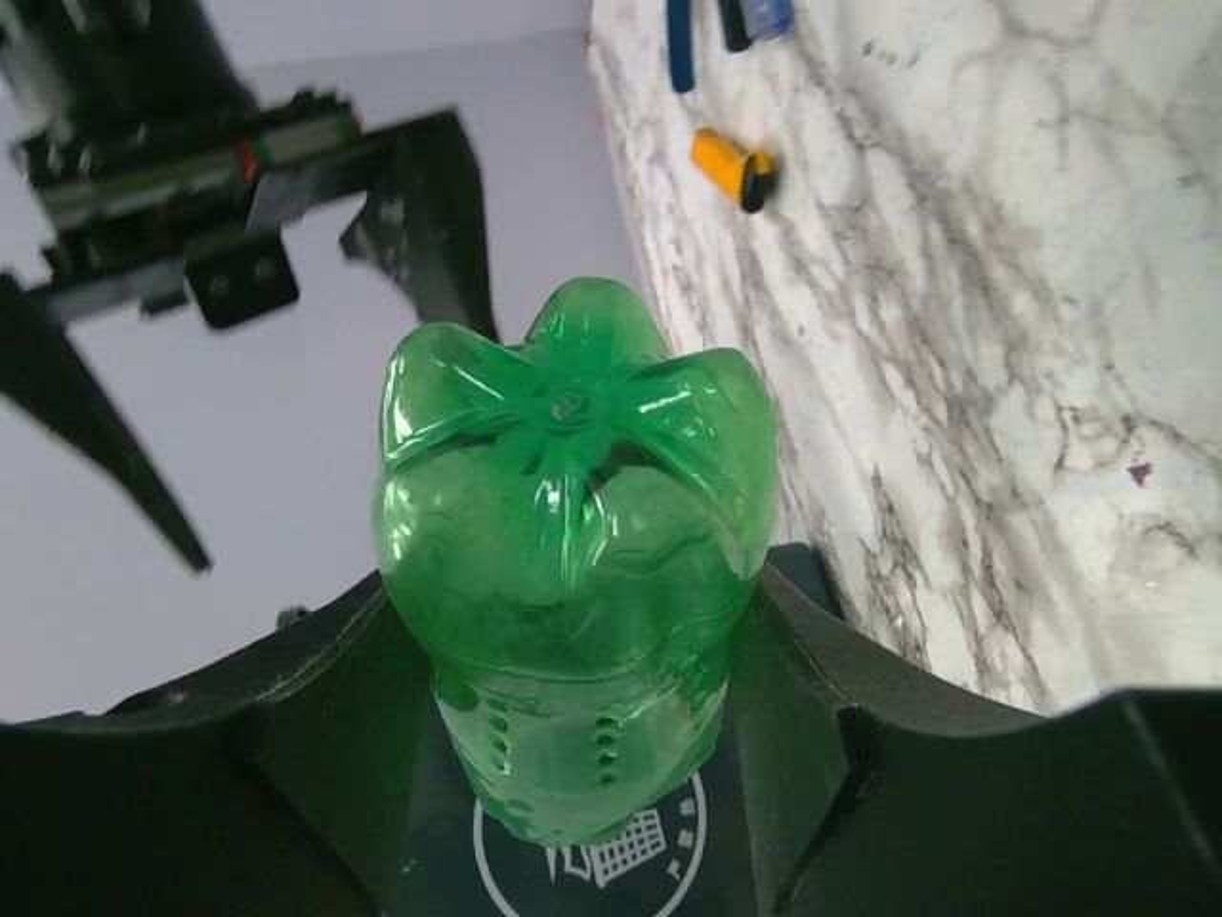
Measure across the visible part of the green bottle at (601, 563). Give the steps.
Actual size ≈ 5.4 cm
Endpoints: (379, 548), (756, 575)
Apparent size = √((756 − 379)² + (575 − 548)²) = 378 px
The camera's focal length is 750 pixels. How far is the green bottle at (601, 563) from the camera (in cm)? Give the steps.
Depth = focal length × actual size ÷ apparent size = 750 × 5.4 ÷ 378 = 10.7 cm
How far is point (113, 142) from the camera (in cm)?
17.0
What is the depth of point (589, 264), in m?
0.817
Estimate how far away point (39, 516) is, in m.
0.687
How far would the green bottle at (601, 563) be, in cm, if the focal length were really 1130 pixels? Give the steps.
Depth = focal length × actual size ÷ apparent size = 1130 × 5.4 ÷ 378 = 16.1 cm
